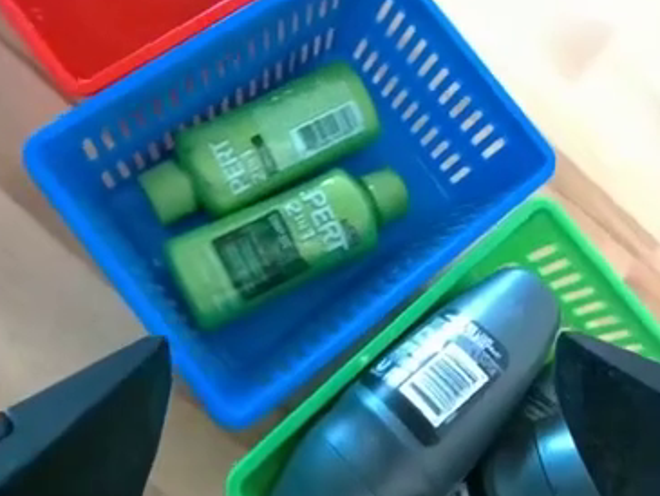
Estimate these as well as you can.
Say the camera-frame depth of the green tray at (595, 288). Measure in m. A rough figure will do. 0.22 m
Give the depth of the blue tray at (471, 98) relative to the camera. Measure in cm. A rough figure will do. 23 cm
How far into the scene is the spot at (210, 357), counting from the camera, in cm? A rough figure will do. 22 cm
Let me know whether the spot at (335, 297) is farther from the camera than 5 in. yes
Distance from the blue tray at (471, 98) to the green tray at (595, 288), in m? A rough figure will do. 0.09 m
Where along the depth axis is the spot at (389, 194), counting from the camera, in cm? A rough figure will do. 24 cm
